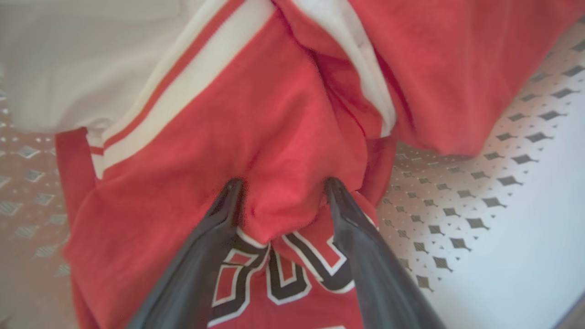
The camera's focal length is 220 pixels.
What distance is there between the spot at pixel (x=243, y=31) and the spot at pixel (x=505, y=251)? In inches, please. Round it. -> 5 in.
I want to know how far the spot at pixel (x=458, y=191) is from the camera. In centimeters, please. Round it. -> 12 cm.
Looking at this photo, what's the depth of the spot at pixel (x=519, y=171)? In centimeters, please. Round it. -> 10 cm.
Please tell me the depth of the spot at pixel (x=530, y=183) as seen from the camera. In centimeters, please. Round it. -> 9 cm.
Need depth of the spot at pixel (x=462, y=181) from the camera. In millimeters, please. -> 123 mm.
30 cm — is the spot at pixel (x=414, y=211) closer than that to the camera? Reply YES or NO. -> YES.
